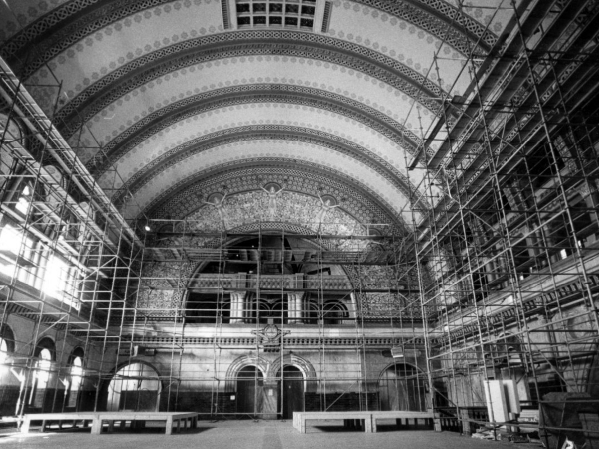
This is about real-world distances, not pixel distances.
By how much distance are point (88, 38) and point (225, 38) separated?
10.7 feet

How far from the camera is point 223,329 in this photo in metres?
14.5

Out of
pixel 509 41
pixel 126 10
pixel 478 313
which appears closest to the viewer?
pixel 509 41

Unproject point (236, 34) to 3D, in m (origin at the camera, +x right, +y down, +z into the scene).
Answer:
(-1.62, -4.91, 11.21)

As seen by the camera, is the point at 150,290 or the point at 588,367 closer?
the point at 588,367

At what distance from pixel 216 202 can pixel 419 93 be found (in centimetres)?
814

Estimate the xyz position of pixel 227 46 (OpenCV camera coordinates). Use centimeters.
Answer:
(-190, -470, 1147)

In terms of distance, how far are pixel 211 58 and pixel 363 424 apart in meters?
10.0

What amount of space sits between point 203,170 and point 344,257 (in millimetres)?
5989

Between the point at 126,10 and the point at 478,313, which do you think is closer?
the point at 126,10

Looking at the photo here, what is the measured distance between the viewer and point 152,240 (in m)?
15.6

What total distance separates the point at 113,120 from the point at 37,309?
17.7 feet

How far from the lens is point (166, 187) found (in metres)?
15.4

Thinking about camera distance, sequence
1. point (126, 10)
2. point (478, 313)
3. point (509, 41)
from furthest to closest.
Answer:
point (478, 313), point (126, 10), point (509, 41)

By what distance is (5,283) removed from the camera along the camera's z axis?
361 inches

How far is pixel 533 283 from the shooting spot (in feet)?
30.7

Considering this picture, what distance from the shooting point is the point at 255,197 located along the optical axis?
637 inches

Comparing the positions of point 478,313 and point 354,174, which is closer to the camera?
point 478,313

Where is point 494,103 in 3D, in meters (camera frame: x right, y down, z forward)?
(3.68, -2.29, 8.28)

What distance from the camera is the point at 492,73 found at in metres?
7.78

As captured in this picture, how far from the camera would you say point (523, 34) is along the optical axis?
6928mm

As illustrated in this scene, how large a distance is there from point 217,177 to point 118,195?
11.9 feet

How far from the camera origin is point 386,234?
15.8m
